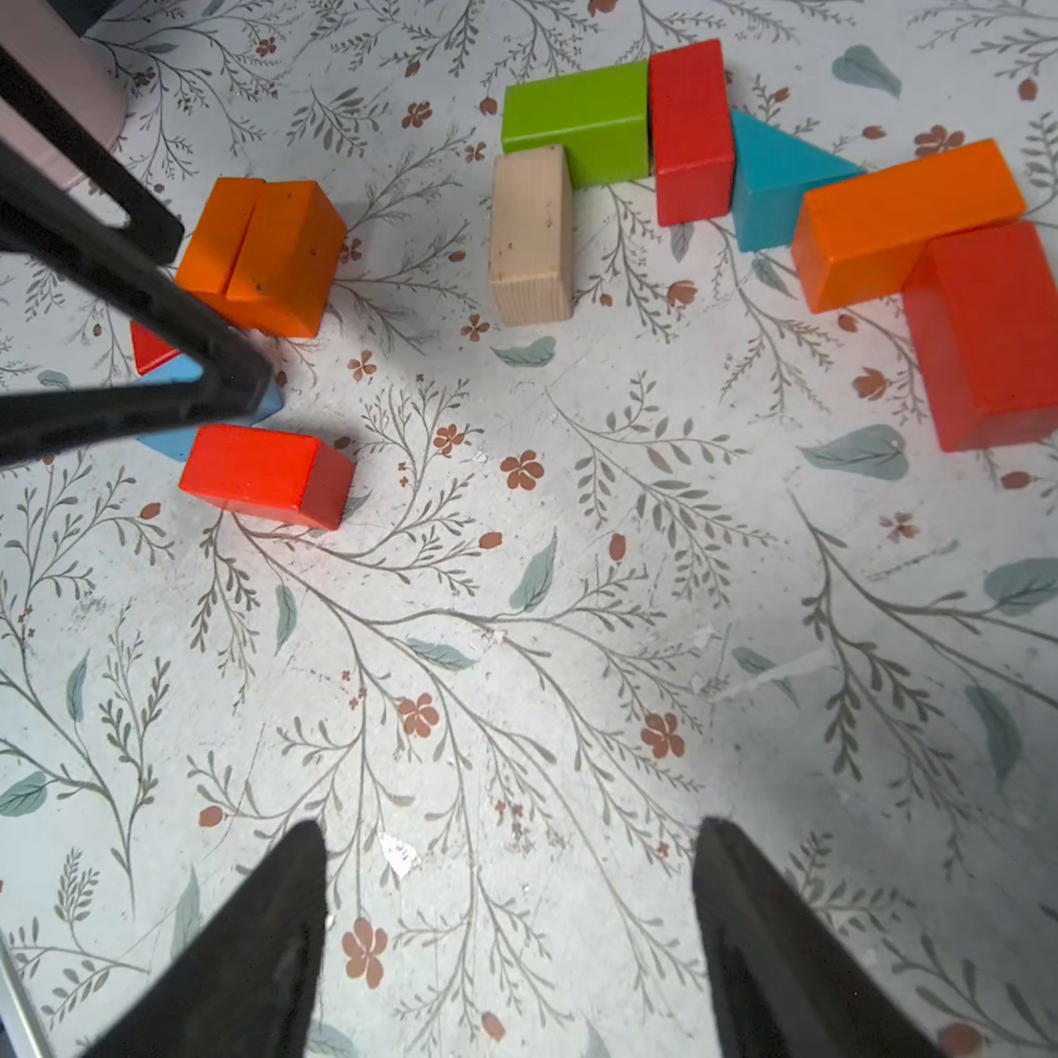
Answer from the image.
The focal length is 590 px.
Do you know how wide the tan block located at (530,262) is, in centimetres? 3.2 cm
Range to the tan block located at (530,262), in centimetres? 22.9 cm
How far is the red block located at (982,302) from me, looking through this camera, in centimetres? 18.3 cm
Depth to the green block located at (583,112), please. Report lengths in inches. 9.5 in
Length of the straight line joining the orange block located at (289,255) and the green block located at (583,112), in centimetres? 13.6 cm
